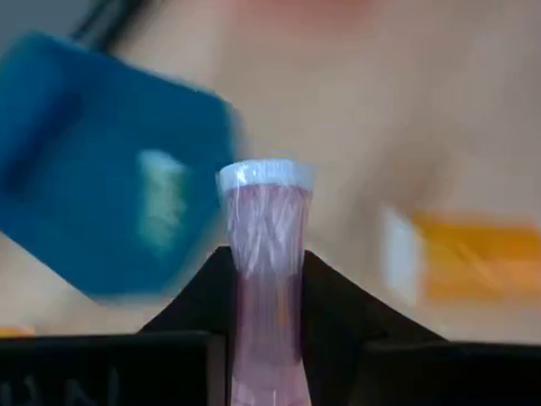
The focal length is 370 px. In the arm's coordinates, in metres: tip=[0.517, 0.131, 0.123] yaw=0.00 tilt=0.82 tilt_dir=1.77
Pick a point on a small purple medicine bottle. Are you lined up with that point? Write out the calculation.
Small purple medicine bottle: at (267, 271)
Going straight down, the gripper lands at: (270, 270)
Error right in the image ≈ 0.001 m
Error up in the image ≈ -0.006 m
Image right, in the arm's axes = (cos(yaw), sin(yaw)) = (cos(0.00), sin(0.00)) = (1.000, 0.000)
Image up, in the arm's axes = (-sin(yaw), cos(yaw)) = (0.000, 1.000)
Move = error right · image right + error up · image up = 0.001 · (1.000, 0.000) + (-0.006) · (0.000, 1.000) = (0.001, -0.006) m
New position = tip + move = (0.517, 0.131) + (0.001, -0.006) = (0.518, 0.125) m
Distance to move = √(0.001² + (-0.006)²) = 0.006 m
Lined up (within 0.02 m)? 0.006 < 0.02, so yes
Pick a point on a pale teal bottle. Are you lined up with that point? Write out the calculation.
Pale teal bottle: at (160, 203)
Going straight down, the gripper lands at: (270, 270)
Error right in the image ≈ -0.089 m
Error up in the image ≈ 0.085 m
Image right, in the arm's axes = (cos(yaw), sin(yaw)) = (cos(0.00), sin(0.00)) = (1.000, 0.000)
Image up, in the arm's axes = (-sin(yaw), cos(yaw)) = (0.000, 1.000)
Move = error right · image right + error up · image up = -0.089 · (1.000, 0.000) + 0.085 · (0.000, 1.000) = (-0.089, 0.085) m
New position = tip + move = (0.517, 0.131) + (-0.089, 0.085) = (0.428, 0.216) m
Distance to move = √((-0.089)² + 0.085²) = 0.123 m
Lined up (within 0.02 m)? 0.123 ≥ 0.02, so no
